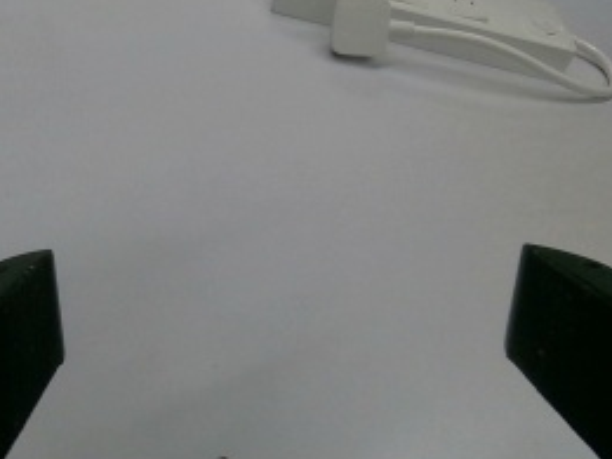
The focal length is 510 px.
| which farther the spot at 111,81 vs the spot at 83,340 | spot at 111,81 |
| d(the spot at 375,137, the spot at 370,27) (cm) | 9.4 |
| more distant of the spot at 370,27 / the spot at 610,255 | spot at 370,27 |
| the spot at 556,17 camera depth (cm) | 42.0 |
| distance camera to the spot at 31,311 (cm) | 7.9 |
